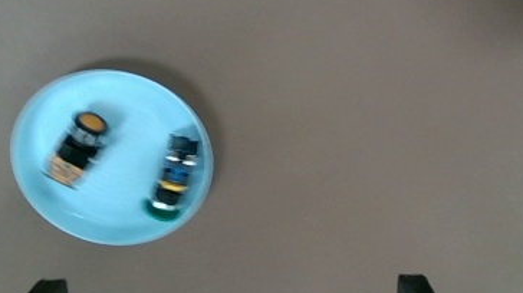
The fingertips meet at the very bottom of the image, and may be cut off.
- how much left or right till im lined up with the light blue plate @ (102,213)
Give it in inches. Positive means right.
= -6.4
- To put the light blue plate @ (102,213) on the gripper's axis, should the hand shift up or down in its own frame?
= down
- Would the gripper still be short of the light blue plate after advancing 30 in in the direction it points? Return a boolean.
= False
